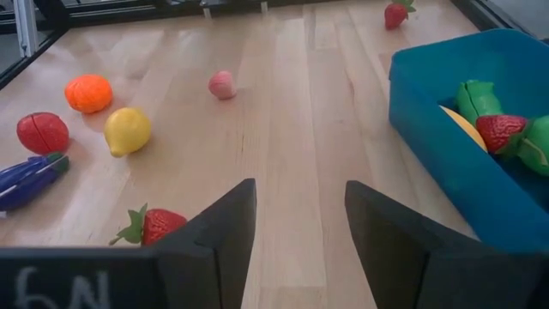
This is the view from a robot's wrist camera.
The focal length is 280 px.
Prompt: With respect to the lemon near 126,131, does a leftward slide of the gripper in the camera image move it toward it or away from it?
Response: toward it

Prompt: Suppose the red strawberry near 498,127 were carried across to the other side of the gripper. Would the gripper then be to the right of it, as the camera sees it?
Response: yes

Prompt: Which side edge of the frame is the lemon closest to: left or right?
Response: left

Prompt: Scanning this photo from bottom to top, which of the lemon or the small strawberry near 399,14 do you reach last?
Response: the small strawberry

